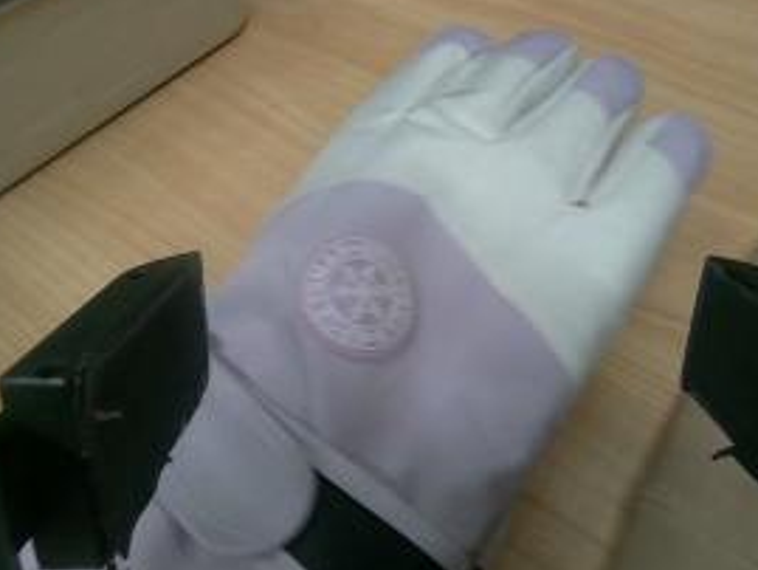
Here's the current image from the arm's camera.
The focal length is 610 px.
Query: Any idea how wide the round snowflake badge is?
Result: Approximately 0.03 m.
